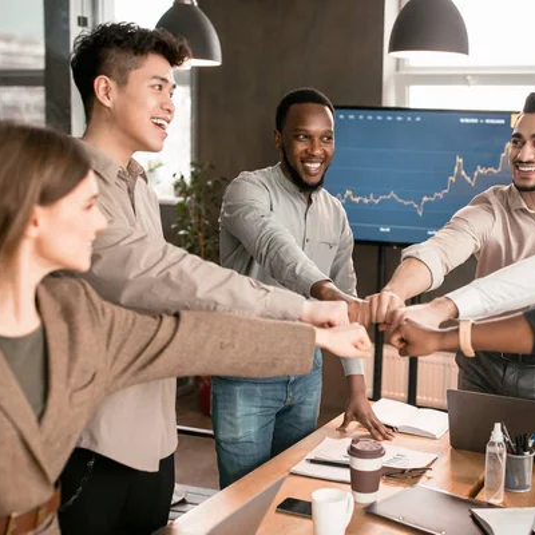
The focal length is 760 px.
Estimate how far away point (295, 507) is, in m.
1.786
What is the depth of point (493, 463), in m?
1.857
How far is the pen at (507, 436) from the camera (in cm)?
193.6
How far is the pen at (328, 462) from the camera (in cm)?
206.4
